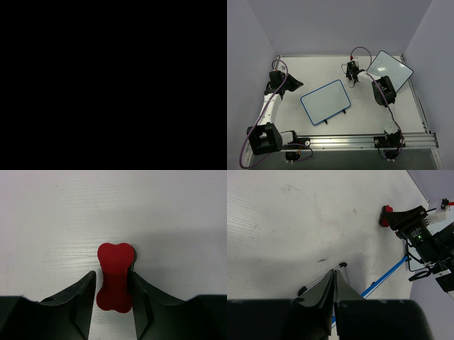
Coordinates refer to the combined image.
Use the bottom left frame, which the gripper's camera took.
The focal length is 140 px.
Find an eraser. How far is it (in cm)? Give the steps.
Position in the image: (115, 262)
Opposite edges: (115, 310), (116, 244)
Apparent size = √((116 - 115)² + (310 - 244)²) = 66 px
Real size ≈ 6.9 cm
Depth = focal length × real size / apparent size = 140 × 6.9 / 66 = 14.6 cm
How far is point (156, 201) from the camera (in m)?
0.158
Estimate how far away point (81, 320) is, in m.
0.080
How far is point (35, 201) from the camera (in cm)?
17.3
